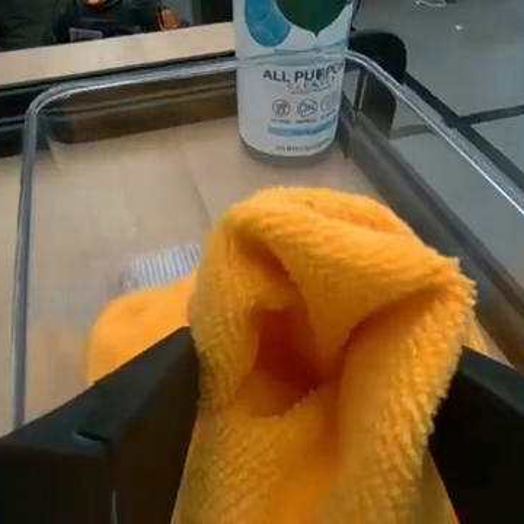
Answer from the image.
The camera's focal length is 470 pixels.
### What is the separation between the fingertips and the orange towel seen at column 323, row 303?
2.3 cm.

